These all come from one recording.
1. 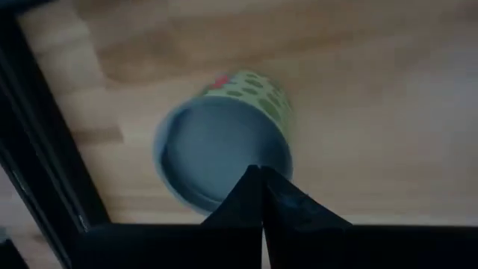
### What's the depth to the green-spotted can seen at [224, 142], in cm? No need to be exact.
11

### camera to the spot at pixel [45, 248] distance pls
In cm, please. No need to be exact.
28

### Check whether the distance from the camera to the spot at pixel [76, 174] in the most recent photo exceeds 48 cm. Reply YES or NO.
NO.

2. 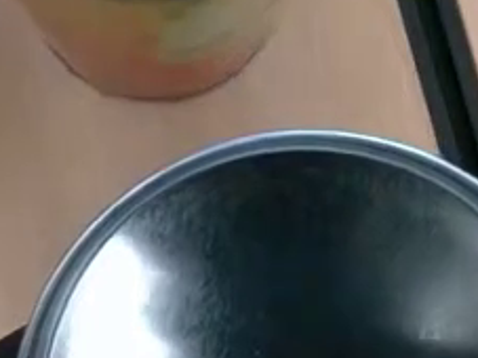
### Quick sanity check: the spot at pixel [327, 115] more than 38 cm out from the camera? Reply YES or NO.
NO.

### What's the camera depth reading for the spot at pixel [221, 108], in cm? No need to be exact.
19

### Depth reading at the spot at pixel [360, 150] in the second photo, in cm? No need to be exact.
8

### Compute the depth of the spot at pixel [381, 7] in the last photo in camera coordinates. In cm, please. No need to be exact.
20

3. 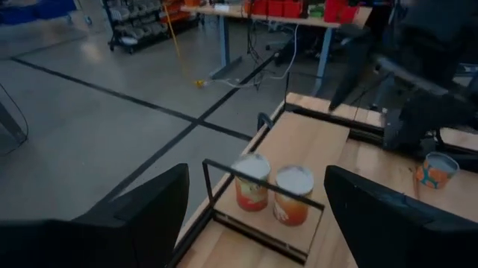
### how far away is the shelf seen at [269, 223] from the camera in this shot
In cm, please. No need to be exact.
46

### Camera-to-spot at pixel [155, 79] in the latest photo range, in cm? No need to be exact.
299

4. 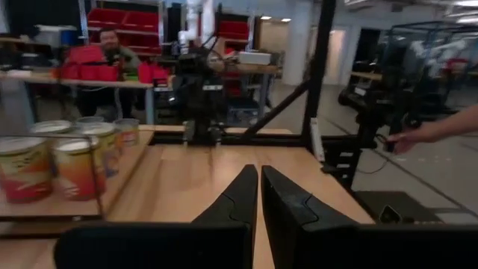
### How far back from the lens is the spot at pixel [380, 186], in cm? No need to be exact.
241

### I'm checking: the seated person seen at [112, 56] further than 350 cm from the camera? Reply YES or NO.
NO.

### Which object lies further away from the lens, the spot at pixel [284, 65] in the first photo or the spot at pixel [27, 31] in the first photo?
spot at pixel [27, 31] in the first photo

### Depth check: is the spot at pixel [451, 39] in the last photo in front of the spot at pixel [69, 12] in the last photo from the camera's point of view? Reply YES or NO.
NO.

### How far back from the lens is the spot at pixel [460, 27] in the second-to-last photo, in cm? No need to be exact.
19

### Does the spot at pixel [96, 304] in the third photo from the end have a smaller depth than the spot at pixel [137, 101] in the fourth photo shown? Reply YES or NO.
YES.

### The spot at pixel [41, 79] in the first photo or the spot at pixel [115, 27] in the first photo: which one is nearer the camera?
spot at pixel [115, 27] in the first photo

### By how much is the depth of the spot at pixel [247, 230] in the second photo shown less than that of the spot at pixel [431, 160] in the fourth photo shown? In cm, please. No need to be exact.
306

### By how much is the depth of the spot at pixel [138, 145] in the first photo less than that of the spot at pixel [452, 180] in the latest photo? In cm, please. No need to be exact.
246

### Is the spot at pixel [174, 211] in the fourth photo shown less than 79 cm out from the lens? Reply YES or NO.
YES.

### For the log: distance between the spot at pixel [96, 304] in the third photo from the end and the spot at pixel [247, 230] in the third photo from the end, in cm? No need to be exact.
2

